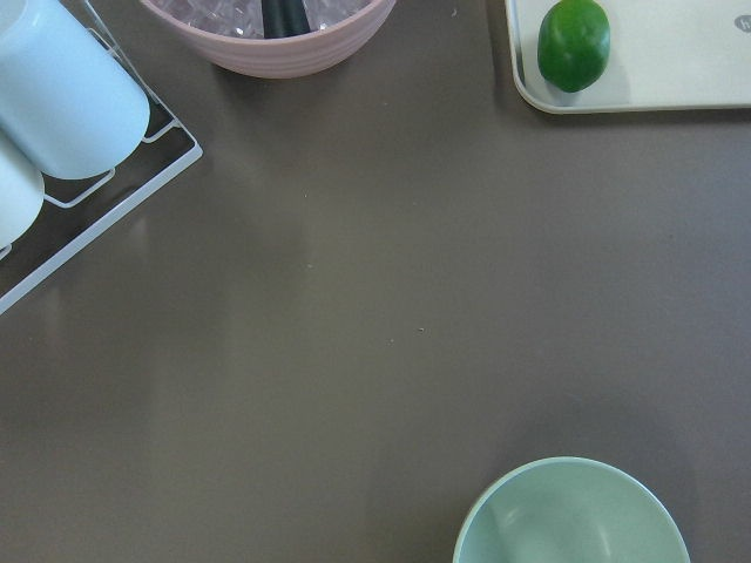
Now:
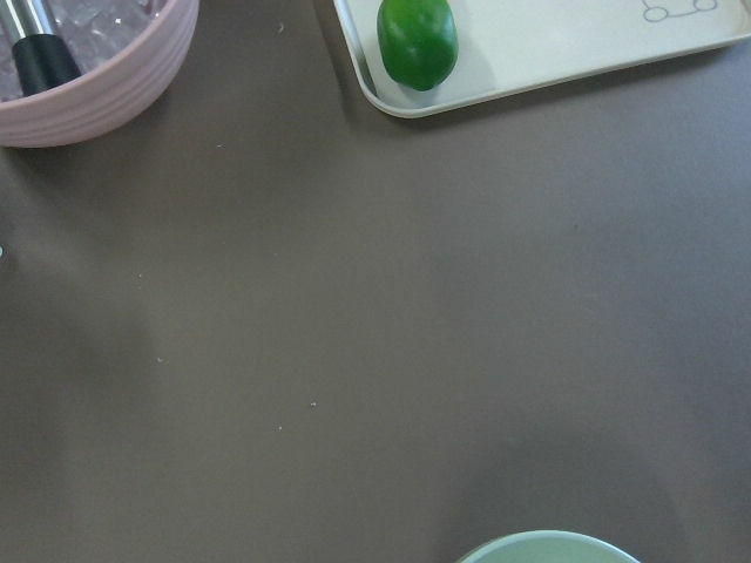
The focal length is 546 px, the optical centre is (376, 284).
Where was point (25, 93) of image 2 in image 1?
[265, 34]
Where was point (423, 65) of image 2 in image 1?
[573, 70]
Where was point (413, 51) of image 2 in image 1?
[569, 57]
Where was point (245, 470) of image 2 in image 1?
[358, 366]
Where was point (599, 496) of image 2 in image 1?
[635, 458]
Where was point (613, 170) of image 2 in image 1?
[715, 195]
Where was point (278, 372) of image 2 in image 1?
[398, 297]
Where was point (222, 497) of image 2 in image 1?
[337, 381]
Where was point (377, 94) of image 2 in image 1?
[526, 86]
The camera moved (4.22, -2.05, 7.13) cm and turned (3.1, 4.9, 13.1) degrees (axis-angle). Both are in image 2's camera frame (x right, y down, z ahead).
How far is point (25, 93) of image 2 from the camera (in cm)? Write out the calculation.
Match in image 1: (265, 34)
Lens distortion: small
Corrected for the turn = (265, 34) rotated by (-3.1, -4.9, -13.1) degrees = (168, 100)
Shift in x = 168 - 25 = 143 px
Pixels from centre = 168 - 376 = -208 px
Depth = (focal length * move right - pixels from centre * move ahead) / shift = (546 * 4.22 - (-208) * 7.13) / 143 = (2304.12 - (-1483.04)) / 143 = 3787.16 / 143 = 26.5 cm
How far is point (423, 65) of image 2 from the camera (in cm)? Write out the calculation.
Match in image 1: (573, 70)
Lens distortion: small
Corrected for the turn = (573, 70) rotated by (-3.1, -4.9, -13.1) degrees = (471, 76)
Shift in x = 471 - 423 = 48 px
Pixels from centre = 471 - 376 = 95 px
Depth = (focal length * move right - pixels from centre * move ahead) / shift = (546 * 4.22 - 95 * 7.13) / 48 = (2304.12 - 677.35) / 48 = 1626.77 / 48 = 33.9 cm
